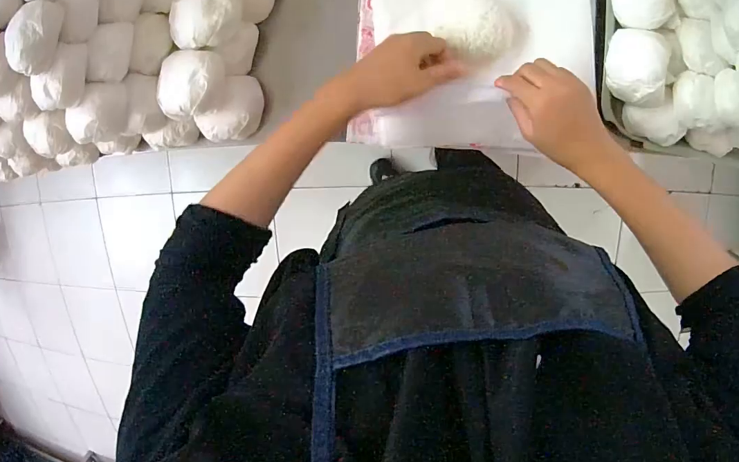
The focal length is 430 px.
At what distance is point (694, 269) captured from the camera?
0.328m

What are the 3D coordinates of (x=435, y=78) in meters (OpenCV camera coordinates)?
(0.061, -0.148, 0.390)

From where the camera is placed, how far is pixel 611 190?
1.154ft

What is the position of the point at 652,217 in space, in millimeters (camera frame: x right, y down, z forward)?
(268, -13, 340)

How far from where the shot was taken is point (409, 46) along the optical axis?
1.230 ft

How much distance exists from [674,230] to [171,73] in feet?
1.773

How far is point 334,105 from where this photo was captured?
0.363m

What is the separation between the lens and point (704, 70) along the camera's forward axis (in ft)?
1.101

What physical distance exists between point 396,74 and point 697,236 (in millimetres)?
336

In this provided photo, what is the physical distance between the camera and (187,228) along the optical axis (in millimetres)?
338

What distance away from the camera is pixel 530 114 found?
1.163ft

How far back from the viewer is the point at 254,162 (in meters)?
0.350

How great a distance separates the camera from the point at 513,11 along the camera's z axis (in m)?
0.405

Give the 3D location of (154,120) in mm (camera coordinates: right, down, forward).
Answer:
(-250, -126, 433)

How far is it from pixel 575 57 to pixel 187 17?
422 millimetres
